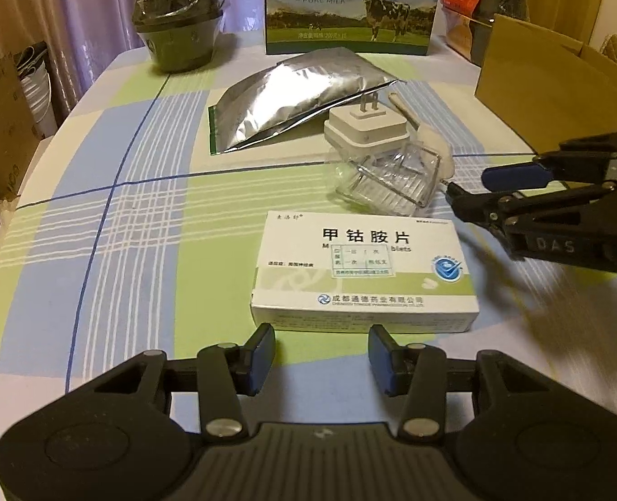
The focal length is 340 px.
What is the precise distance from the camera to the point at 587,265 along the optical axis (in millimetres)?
107

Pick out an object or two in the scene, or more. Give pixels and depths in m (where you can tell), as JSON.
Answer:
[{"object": "milk carton", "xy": [352, 7], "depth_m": 0.394}, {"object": "foil pouch", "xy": [289, 98], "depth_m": 0.278}, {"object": "medicine box", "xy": [364, 269], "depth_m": 0.174}, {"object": "table", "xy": [140, 242], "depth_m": 0.217}, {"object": "clear case", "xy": [388, 184]}, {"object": "plug adapter", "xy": [366, 132], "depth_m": 0.252}]

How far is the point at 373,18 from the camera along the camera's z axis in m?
0.411

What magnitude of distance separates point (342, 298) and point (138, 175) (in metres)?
0.212

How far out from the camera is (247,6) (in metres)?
1.073

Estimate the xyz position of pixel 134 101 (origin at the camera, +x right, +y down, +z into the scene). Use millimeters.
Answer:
(-219, -184, 353)

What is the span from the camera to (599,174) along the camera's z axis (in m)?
0.139

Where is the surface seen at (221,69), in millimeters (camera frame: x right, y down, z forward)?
(-121, -245, 404)

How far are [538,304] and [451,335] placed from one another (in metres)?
0.074

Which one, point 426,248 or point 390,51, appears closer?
point 426,248

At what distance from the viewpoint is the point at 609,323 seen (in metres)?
0.170

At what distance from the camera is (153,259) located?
0.208 metres

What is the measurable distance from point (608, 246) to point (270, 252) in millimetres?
163

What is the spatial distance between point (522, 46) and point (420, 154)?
20.9 centimetres

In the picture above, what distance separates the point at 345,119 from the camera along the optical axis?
26.4cm

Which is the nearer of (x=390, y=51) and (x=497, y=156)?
(x=497, y=156)

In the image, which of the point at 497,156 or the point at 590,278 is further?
the point at 497,156

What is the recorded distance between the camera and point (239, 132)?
278mm
